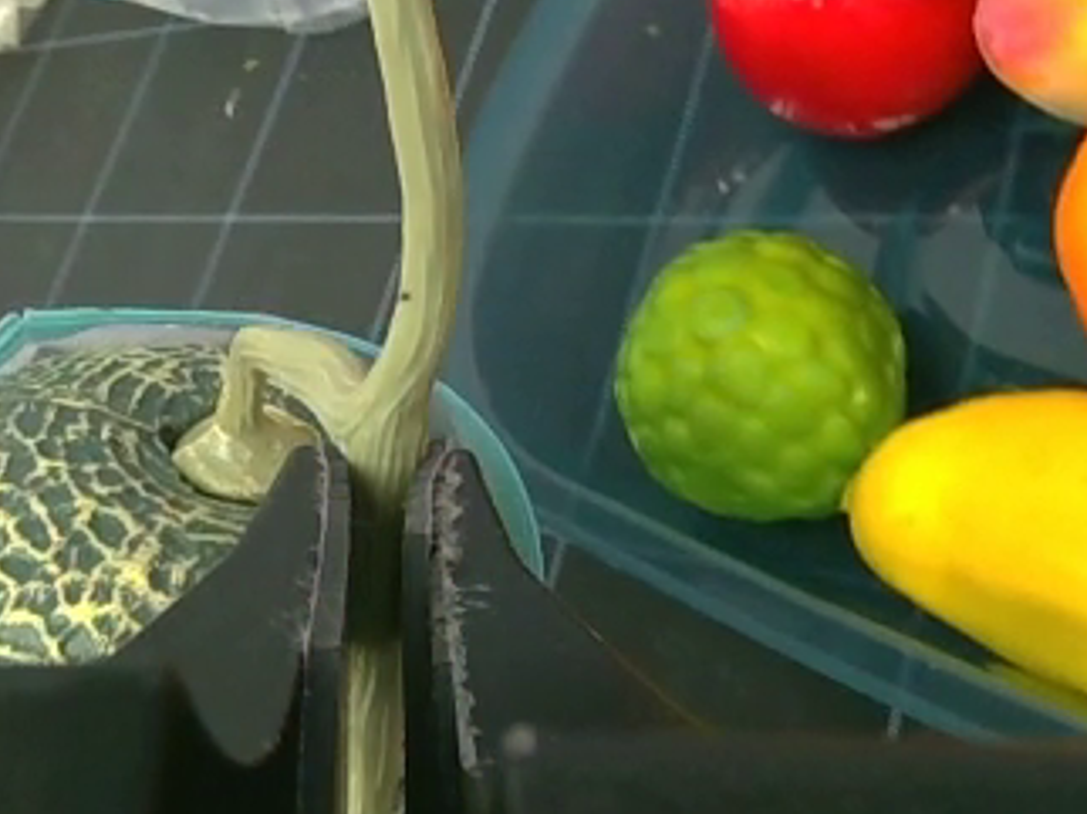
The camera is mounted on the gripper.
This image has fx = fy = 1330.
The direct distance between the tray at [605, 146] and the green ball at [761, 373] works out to 16.7 cm.
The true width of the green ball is 6.7 cm.
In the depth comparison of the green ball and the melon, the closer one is the melon.
